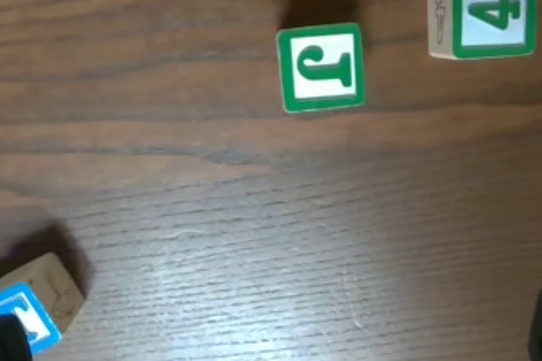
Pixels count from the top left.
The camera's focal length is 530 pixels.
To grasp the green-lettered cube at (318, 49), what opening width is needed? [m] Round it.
0.03
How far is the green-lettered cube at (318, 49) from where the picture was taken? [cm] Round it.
19
